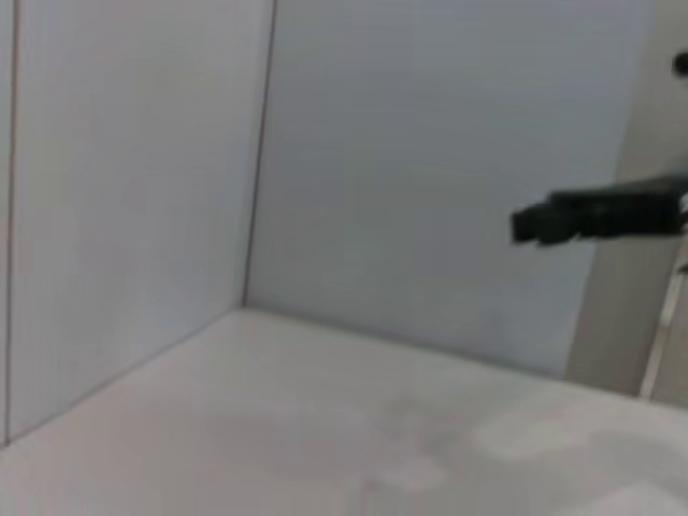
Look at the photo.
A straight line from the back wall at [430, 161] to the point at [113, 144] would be 35.2 centimeters long.
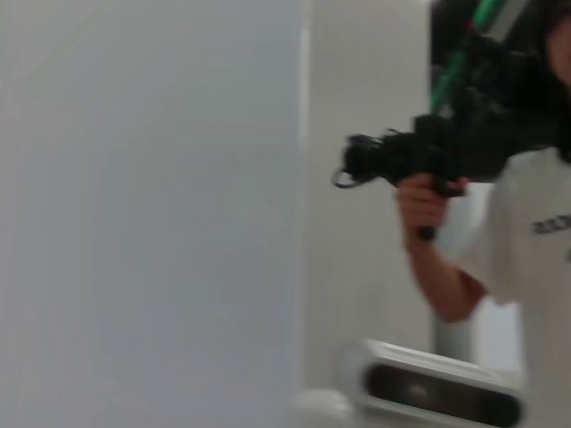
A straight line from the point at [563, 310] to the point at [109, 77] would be 71.4 centimeters long.
